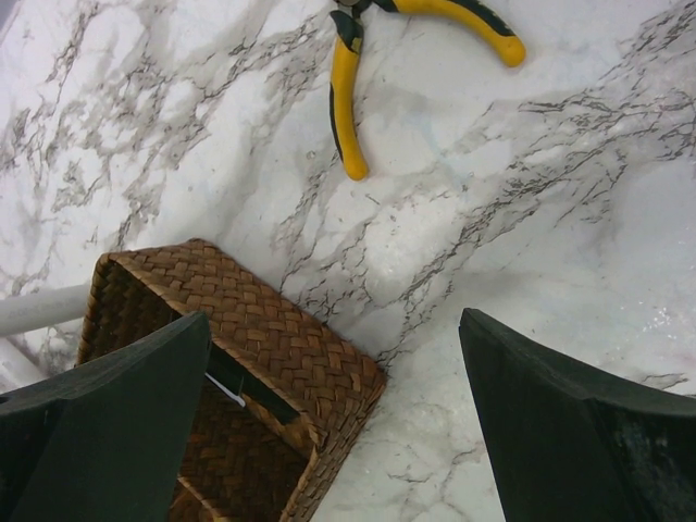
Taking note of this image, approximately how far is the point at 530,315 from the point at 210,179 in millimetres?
242

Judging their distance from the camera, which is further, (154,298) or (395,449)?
(154,298)

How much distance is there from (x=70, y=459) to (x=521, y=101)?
9.06 inches

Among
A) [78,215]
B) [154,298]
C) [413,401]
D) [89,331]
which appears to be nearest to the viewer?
[413,401]

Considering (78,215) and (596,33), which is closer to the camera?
(596,33)

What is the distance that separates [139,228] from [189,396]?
0.286 m

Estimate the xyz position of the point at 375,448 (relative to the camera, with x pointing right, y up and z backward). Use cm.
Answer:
(1.7, -12.8, -29.5)

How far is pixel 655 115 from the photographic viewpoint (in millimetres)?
193

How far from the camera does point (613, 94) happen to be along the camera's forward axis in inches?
7.83

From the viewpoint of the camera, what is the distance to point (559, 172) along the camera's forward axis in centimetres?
21.5

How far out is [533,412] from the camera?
90 mm

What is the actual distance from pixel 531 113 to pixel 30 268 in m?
0.516

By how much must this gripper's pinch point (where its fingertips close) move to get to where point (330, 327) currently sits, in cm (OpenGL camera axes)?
(-0.8, -2.5, -14.6)

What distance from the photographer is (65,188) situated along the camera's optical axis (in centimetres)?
41.1

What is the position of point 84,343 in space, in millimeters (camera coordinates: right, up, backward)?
(-189, -57, -299)

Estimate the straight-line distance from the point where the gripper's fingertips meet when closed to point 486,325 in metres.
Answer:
0.052

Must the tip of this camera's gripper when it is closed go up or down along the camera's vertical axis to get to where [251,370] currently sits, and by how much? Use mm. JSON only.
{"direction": "down", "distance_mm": 37}

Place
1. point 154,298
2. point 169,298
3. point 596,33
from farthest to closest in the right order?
1. point 154,298
2. point 169,298
3. point 596,33

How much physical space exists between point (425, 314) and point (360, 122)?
0.124 metres

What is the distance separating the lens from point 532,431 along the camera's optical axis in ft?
0.295

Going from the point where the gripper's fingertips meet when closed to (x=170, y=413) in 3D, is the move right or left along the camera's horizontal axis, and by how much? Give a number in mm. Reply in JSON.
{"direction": "left", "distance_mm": 42}

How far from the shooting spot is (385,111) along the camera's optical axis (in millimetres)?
251

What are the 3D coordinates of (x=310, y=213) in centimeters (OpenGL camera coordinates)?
(-2.7, 3.3, -28.7)

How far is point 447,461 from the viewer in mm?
271

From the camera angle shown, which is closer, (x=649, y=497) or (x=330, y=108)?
(x=649, y=497)

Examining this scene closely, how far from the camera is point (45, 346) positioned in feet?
1.574

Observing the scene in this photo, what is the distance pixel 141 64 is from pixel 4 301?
0.202m
